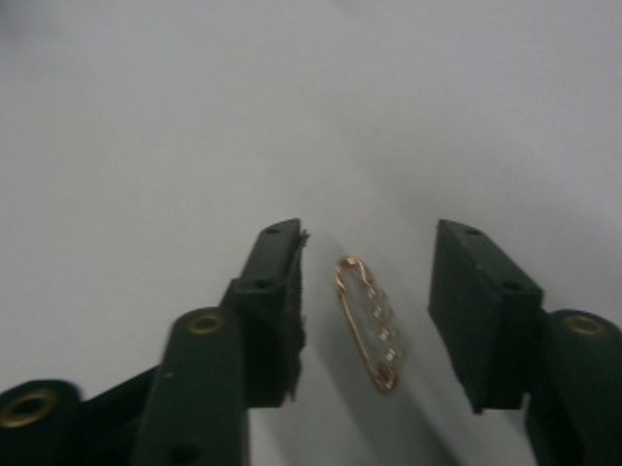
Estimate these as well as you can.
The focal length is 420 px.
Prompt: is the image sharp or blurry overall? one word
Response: Blurry

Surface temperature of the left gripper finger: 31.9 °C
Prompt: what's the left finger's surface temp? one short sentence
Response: The left gripper finger's surface is at 31.9 °C.

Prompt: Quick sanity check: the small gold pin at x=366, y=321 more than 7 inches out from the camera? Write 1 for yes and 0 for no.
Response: 0

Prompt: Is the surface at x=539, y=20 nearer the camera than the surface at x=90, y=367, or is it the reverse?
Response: That would be the surface at x=90, y=367.

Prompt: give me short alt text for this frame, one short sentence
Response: A small gold safety pin with clear beads lies on a pale surface between two dark gripper jaws.

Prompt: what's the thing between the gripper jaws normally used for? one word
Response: Fastening

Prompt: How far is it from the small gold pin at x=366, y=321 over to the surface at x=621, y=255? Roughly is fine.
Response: 3 inches

